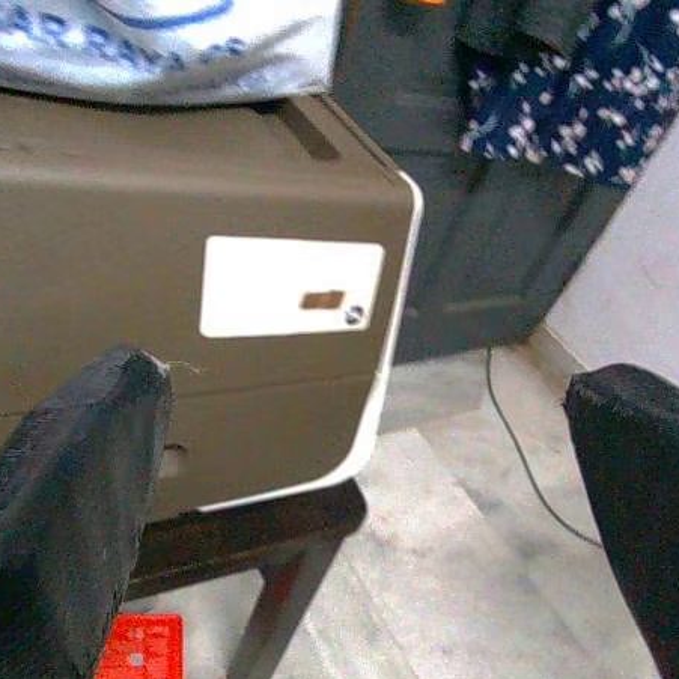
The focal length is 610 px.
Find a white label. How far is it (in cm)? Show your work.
Position in the image: (267, 286)
Edge pixels: (292, 240), (292, 333)
Span in pixels = 333 - 240 = 93 px
True span ≈ 5.0 cm
Depth = focal length · true span / span in pixels = 610 · 5.0 / 93 = 32.8 cm
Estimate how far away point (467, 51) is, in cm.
86.9
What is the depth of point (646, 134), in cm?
100.2
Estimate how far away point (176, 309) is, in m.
0.287
